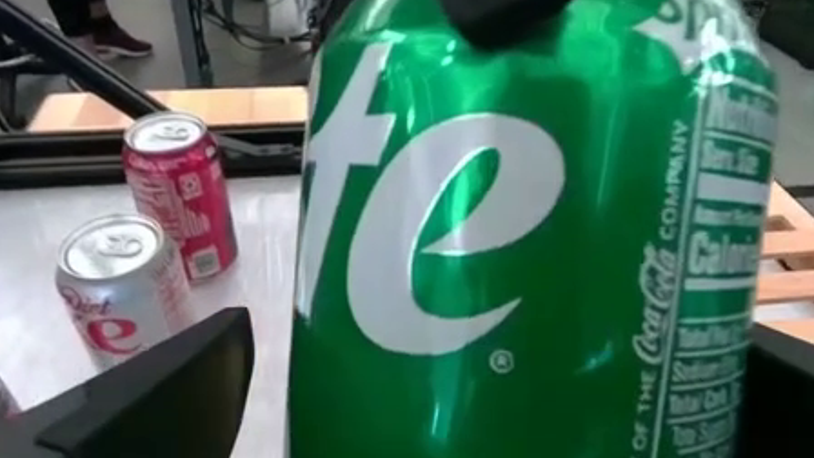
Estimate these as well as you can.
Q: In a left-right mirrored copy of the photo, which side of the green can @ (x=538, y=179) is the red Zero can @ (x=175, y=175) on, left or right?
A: right
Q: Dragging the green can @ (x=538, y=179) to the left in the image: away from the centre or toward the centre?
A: toward the centre
